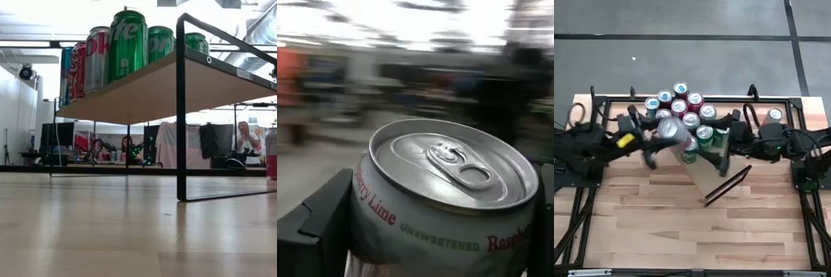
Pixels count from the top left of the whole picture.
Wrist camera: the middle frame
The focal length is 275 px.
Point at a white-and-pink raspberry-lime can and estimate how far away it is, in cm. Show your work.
Location: (444, 201)
Endpoints: (350, 198), (532, 215)
Size in the image = √((532 - 350)² + (215 - 198)²) = 183 px
True size ≈ 5.7 cm
Distance from the camera = focal length × true size / size in the image = 275 × 5.7 / 183 = 8.6 cm
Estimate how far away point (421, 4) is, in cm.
493.3
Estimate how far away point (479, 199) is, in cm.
8.4
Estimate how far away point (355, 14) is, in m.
5.106
